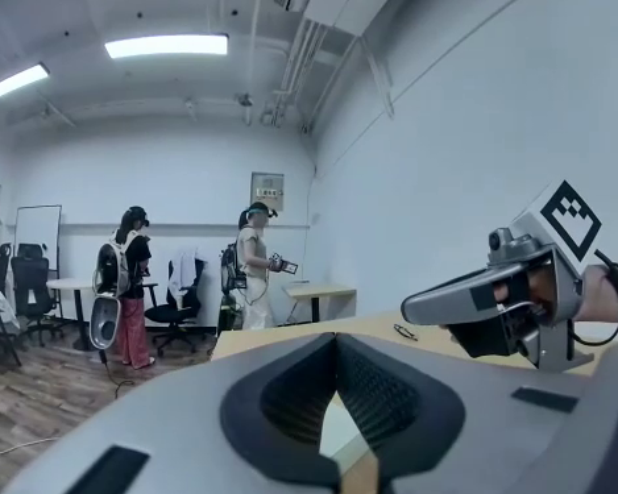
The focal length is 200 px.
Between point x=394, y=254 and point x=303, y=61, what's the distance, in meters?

2.276 m.

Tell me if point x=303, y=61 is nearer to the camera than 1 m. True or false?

False.

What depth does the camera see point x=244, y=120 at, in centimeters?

271.8 cm.

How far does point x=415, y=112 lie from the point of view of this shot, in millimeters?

1017 mm.

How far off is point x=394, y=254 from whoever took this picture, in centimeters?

129.4 cm.

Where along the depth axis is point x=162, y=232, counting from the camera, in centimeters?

246.6 cm.

